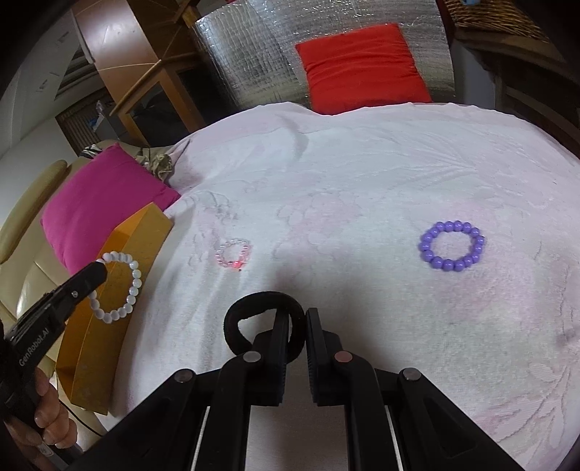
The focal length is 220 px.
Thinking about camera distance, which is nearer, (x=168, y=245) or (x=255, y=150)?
(x=168, y=245)

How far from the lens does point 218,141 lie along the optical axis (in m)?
0.526

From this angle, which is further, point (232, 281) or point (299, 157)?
point (299, 157)

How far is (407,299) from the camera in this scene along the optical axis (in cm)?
14.7

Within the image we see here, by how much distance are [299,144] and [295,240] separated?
0.841 ft

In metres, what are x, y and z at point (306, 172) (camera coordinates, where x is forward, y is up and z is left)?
(0.313, 0.122, -0.020)

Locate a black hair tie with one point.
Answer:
(250, 308)

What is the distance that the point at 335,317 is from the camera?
163mm

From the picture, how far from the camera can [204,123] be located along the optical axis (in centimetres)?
77.9

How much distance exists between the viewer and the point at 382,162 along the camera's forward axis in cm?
26.3

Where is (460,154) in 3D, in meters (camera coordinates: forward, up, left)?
(0.221, 0.139, -0.232)

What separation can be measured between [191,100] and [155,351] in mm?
937

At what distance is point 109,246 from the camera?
0.388 metres

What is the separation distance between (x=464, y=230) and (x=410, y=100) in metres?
0.607

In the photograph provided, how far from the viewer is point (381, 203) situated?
8.37 inches

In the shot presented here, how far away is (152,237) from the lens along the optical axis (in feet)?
1.078

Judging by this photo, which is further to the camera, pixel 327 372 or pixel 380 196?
pixel 380 196

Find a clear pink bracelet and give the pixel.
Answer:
(234, 254)

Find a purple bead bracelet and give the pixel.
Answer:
[452, 245]

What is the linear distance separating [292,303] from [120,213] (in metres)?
0.538
